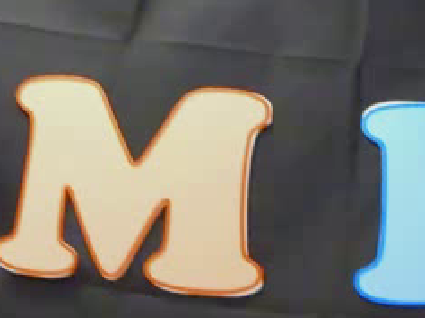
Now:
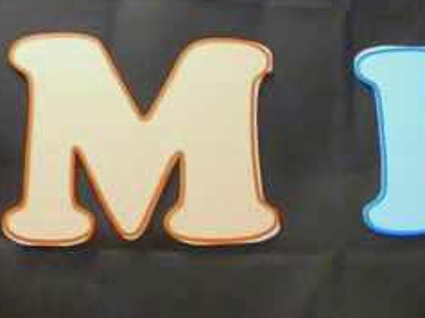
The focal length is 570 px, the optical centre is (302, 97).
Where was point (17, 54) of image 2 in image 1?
[23, 94]
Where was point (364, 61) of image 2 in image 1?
[373, 116]
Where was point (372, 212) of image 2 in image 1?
[364, 277]
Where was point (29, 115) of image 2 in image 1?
[28, 153]
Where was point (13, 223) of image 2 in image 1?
[3, 251]
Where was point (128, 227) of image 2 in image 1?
[109, 267]
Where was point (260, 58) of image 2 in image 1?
[259, 109]
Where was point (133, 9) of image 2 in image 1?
[139, 55]
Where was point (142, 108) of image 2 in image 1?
[134, 154]
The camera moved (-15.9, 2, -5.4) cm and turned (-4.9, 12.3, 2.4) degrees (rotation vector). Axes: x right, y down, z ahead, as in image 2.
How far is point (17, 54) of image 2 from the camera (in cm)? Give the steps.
Match in image 1: (23, 94)
Lens distortion: too large to triangulate
Estimated depth: about 68.3 cm
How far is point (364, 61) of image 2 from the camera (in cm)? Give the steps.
Match in image 1: (373, 116)
Lens distortion: small
Corrected for the turn = (373, 116) rotated by (4.9, -12.3, -2.4) degrees = (250, 67)
Parallax in x = 250 - 364 = -114 px
Pixels from centre = 250 - 302 = -52 px
Depth = (focal length * move right - pixels from centre * move ahead) / parallax = (570 * (-15.9) - (-52) * (-5.4)) / (-114) = (-9063 - 280.8) / (-114) = -9343.8 / (-114) = 82.0 cm
